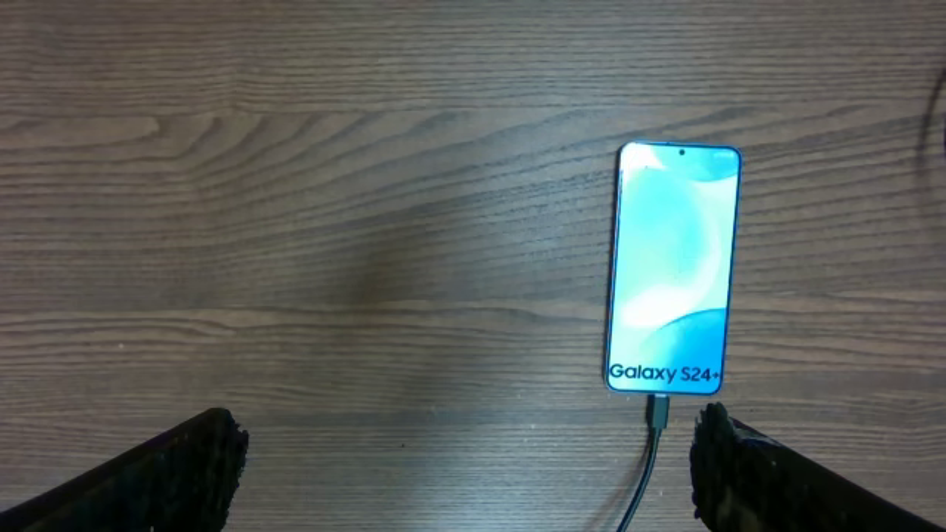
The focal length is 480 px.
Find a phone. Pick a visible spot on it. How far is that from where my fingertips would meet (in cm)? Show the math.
Where the fingertips would meet: at (469, 436), depth ≈ 9.5 cm
Phone: at (677, 178), depth ≈ 29.5 cm
Ahead = object depth - fingertip depth = 29.5 - 9.5 = 20.0 cm
Right of the fingertips ≈ 12.6 cm
Down from the fingertips ≈ -8.9 cm
Total distance = √(ahead² + right² + down²) = √(20.0² + 12.6² + (-8.9)²) = 25.3 cm
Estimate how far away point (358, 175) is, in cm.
30.2
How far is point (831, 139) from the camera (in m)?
0.30
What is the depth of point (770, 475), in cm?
7.5
